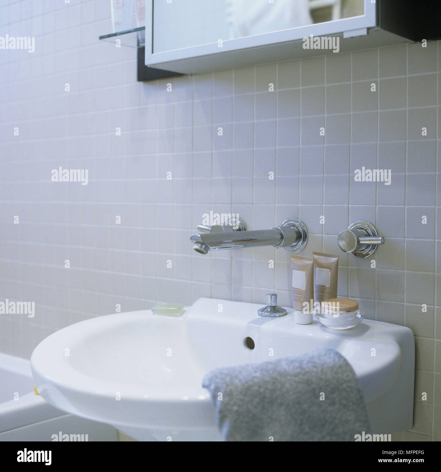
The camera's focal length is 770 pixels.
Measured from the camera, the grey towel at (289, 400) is 953 mm away.
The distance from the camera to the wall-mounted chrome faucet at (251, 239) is 1185 mm.
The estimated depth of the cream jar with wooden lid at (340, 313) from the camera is 1119 mm.
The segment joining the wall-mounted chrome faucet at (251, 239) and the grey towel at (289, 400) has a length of 307 mm.
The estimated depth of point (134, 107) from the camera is 1469 mm.
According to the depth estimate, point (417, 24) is 1144 mm from the camera.
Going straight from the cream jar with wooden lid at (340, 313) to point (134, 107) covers 604 mm.
